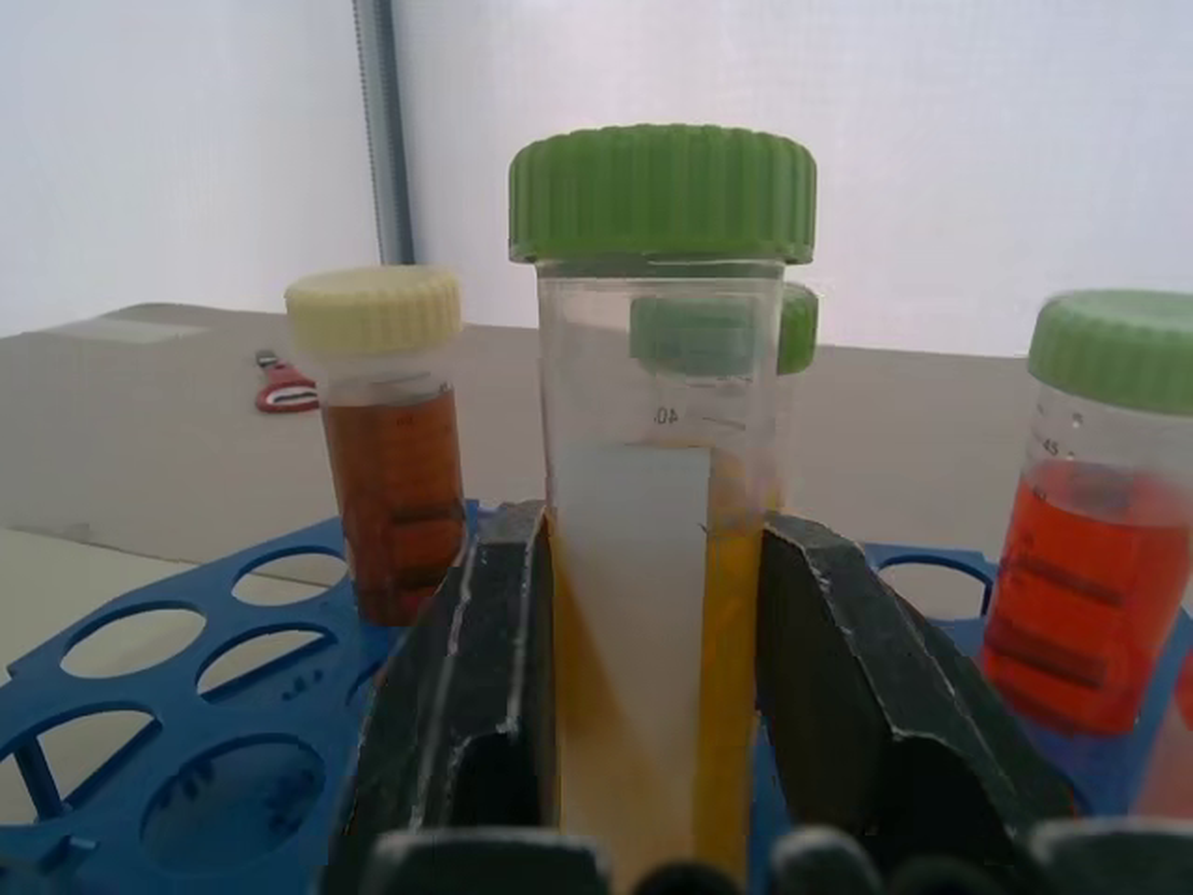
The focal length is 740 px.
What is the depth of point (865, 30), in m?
0.691
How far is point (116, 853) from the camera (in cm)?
9.6
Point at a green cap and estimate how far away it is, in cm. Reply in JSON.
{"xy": [647, 187], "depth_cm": 6.9}
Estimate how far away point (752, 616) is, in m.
0.087
